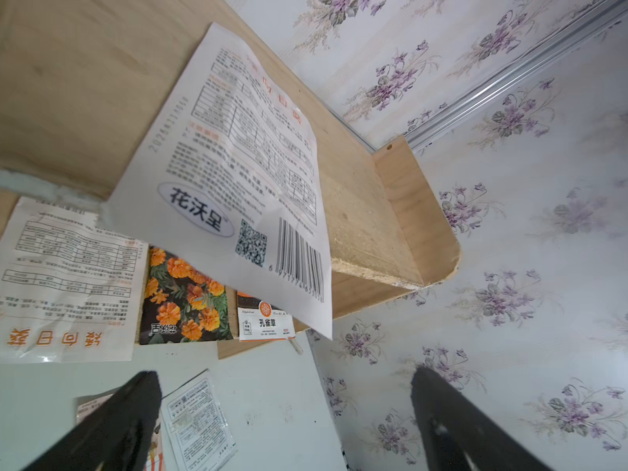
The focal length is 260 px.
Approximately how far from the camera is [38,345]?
18.3 cm

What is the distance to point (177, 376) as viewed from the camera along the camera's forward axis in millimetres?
457

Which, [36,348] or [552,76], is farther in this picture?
[552,76]

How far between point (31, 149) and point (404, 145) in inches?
15.95

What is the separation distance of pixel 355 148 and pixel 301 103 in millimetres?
125

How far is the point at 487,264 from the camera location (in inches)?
26.92

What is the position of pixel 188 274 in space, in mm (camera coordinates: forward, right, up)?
(310, -155, -44)

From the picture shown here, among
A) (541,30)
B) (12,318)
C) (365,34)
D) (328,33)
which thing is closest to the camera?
(12,318)

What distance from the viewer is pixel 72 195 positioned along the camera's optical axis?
6.5 cm

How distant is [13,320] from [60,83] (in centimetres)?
21.3

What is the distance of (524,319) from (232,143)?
2.495 ft

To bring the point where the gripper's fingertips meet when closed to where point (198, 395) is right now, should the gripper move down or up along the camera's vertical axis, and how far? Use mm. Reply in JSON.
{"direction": "down", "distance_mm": 227}

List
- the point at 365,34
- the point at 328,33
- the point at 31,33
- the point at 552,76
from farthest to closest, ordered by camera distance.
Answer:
the point at 552,76
the point at 365,34
the point at 328,33
the point at 31,33

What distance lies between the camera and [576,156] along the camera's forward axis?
61.3 cm

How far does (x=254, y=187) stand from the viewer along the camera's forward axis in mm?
123

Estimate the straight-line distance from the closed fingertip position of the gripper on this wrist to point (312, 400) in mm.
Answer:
710

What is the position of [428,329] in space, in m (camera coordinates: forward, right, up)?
(0.737, 0.297, -0.230)

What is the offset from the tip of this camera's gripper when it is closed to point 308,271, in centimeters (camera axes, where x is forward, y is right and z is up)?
(4.0, 0.7, 3.2)

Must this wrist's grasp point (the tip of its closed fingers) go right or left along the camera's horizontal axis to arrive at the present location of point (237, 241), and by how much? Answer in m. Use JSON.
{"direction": "left", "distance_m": 0.020}

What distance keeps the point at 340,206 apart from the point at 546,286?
0.642 m

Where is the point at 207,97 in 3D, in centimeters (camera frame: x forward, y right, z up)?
(12.1, -5.1, 6.2)

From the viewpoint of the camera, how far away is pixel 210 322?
0.311 meters

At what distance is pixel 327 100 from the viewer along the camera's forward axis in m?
0.527

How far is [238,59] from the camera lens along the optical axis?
0.527 ft

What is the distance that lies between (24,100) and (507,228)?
79.9cm

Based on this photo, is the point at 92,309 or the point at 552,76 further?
the point at 552,76

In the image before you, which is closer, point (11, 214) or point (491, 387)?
point (11, 214)
